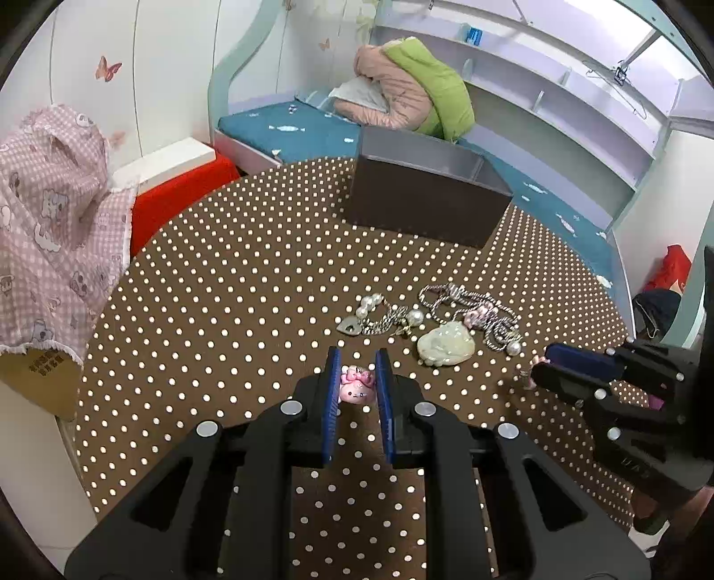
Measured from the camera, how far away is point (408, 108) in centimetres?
104.0

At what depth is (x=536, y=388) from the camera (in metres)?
0.17

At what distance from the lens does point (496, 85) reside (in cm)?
108.9

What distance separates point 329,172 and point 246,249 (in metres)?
0.15

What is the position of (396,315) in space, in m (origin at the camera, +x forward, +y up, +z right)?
(0.186, -0.019, 0.027)

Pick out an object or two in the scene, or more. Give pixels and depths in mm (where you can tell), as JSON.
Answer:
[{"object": "blue bed", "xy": [303, 130], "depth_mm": 1061}, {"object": "heart tag", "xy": [349, 325], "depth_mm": 174}, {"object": "pink checked cloth", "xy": [48, 214]}, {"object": "striped cord necklace", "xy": [480, 319]}, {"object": "bow", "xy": [355, 387], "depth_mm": 121}, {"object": "pale jade pendant", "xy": [443, 345], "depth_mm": 167}]

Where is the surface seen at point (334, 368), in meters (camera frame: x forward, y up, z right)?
(0.103, -0.032, -0.009)

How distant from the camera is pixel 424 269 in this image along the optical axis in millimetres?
223

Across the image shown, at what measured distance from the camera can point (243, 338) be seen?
156mm

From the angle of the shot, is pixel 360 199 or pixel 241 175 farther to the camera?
pixel 241 175

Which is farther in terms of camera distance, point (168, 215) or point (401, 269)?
point (168, 215)

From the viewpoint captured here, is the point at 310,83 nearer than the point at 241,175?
No

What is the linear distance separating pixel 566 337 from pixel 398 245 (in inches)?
7.41

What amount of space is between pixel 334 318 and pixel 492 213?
0.17 meters

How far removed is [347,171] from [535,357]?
0.28 m

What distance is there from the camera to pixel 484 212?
223mm

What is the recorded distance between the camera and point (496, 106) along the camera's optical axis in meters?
1.19

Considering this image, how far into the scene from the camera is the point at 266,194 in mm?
253
